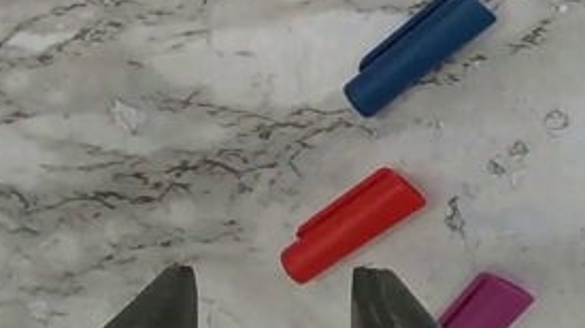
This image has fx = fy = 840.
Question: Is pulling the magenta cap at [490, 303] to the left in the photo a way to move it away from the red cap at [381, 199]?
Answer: no

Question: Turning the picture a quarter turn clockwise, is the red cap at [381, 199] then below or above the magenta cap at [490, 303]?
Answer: above

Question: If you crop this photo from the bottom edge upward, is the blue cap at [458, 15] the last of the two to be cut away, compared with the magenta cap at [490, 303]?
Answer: yes

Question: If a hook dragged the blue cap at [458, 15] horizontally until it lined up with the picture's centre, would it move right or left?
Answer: left

